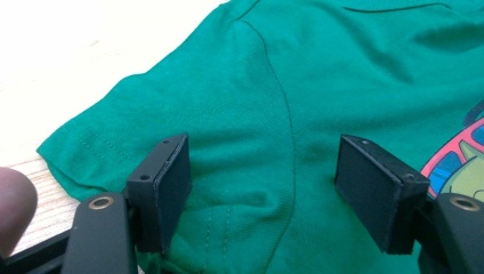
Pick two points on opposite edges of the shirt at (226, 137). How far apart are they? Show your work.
True size: about 17.2 cm
Edges: (49, 137), (451, 137)
Apparent size = 451 - 49 = 402 px
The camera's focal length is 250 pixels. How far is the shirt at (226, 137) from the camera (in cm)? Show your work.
Depth = focal length * true size / apparent size = 250 * 17.2 / 402 = 10.7 cm
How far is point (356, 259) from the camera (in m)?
0.08
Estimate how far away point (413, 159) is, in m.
0.10
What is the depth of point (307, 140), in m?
0.10
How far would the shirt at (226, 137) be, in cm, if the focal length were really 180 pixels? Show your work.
Depth = focal length * true size / apparent size = 180 * 17.2 / 402 = 7.7 cm
